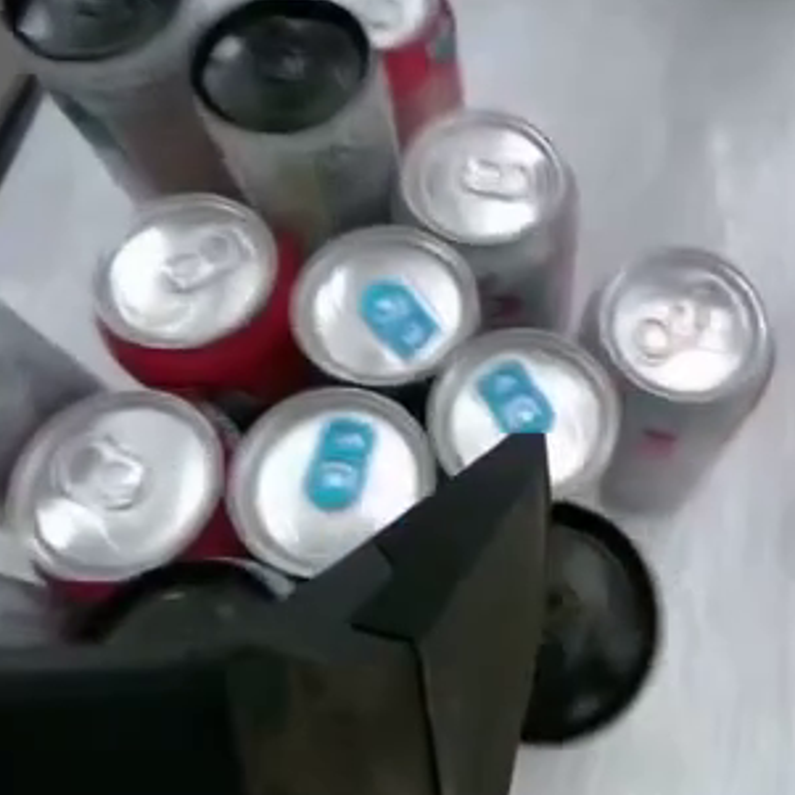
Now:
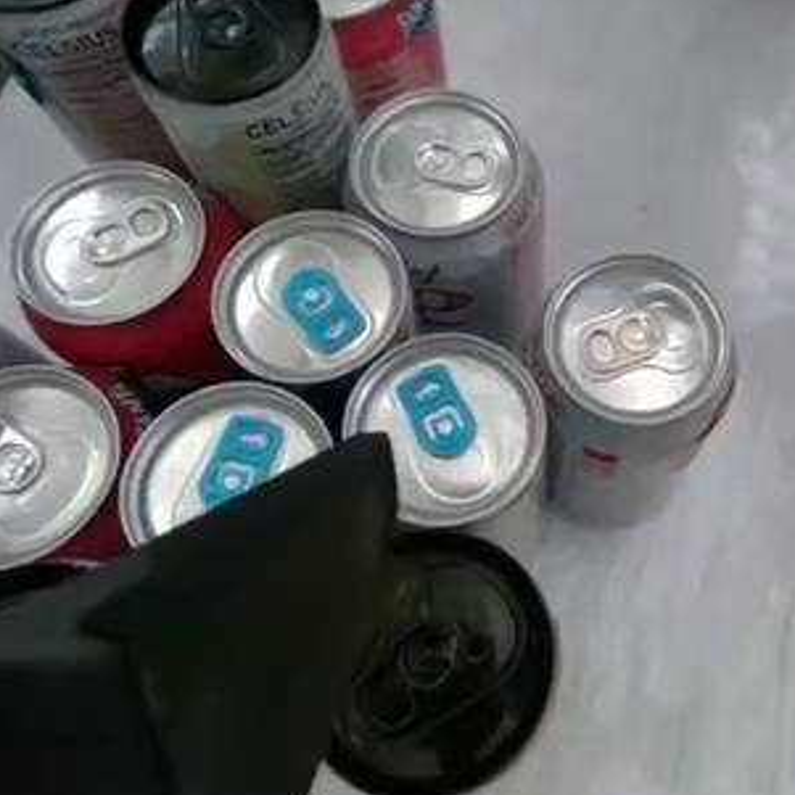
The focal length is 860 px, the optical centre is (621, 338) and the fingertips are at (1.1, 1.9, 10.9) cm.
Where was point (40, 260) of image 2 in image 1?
[120, 291]
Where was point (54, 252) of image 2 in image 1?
[133, 283]
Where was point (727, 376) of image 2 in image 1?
[768, 354]
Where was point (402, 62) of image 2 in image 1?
[432, 85]
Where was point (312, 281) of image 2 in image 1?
[385, 292]
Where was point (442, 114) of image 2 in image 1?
[483, 133]
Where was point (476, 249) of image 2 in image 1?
[526, 253]
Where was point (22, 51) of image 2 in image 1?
[90, 97]
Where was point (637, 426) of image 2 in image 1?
[694, 404]
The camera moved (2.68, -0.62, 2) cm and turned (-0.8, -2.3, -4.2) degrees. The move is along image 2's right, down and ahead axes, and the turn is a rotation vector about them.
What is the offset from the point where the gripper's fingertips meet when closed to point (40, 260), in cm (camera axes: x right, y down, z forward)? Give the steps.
Match in image 1: (120, 291)
Lens distortion: small
With the camera's turn undone = (120, 291) rotated by (0.8, 2.3, 4.2) degrees = (170, 246)
Shift in x = 170 - 40 = 130 px
Pixels from centre = 170 - 621 = -451 px
Depth = (focal length · move right - pixels from centre · move ahead) / shift = (860 · 2.68 - (-451) · 2) / 130 = (2304.8 - (-902)) / 130 = 3206.8 / 130 = 24.7 cm
Right of the camera ≈ -16.9 cm
Down from the camera ≈ -2.3 cm
Offset = (right, down, depth) - fingertips = (-16.9, -2.3, 24.7) - (1.1, 1.9, 10.9) = (-18.0, -4.2, 13.8) cm
Would the fingertips close on that exact spot? no
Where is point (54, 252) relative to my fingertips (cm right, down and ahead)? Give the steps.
Match in image 1: (133, 283)
Lens distortion: small
With the camera's turn undone = (133, 283) rotated by (0.8, 2.3, 4.2) degrees = (183, 239)
Shift in x = 183 - 54 = 129 px
Pixels from centre = 183 - 621 = -438 px
Depth = (focal length · move right - pixels from centre · move ahead) / shift = (860 · 2.68 - (-438) · 2) / 129 = (2304.8 - (-876)) / 129 = 3180.8 / 129 = 24.7 cm
Right of the camera ≈ -16.5 cm
Down from the camera ≈ -2.5 cm
Offset = (right, down, depth) - fingertips = (-16.5, -2.5, 24.7) - (1.1, 1.9, 10.9) = (-17.6, -4.4, 13.8) cm
Would the fingertips close on that exact spot? no
